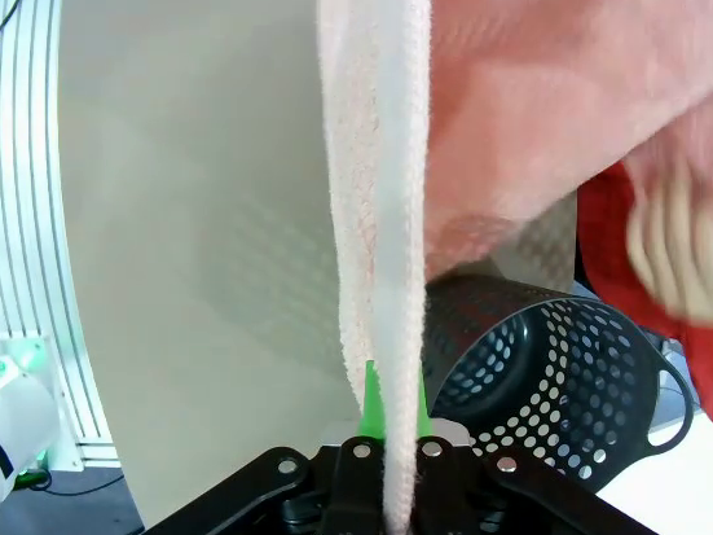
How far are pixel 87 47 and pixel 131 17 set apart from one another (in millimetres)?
58

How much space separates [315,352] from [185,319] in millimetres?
150

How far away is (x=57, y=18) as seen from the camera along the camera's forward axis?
50.5 centimetres

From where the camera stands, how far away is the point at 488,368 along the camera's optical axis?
57.1cm

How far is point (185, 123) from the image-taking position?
0.445 metres

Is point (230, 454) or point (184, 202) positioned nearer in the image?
point (184, 202)

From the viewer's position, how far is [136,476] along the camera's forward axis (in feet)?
1.710

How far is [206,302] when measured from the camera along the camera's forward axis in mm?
490

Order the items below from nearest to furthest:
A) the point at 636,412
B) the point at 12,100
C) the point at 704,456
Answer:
the point at 636,412
the point at 12,100
the point at 704,456

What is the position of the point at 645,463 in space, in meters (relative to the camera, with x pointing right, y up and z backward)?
(0.514, -0.351, -0.674)

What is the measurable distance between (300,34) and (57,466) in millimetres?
762

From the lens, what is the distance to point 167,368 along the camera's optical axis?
49.8 cm

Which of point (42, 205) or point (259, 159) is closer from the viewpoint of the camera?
point (259, 159)

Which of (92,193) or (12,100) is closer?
(92,193)

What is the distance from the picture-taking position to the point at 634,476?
2.209 ft

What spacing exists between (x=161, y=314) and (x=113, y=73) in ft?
0.875

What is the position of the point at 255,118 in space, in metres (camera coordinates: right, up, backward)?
(-0.104, 0.152, -0.456)

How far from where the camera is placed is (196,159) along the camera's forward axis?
1.495ft

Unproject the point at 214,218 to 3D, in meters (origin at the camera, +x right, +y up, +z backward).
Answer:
(-0.149, 0.051, -0.472)

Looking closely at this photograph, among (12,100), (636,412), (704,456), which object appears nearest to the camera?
(636,412)

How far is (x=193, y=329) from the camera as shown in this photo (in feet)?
1.620

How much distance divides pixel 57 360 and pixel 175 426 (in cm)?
26.5

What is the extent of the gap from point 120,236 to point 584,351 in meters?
0.530
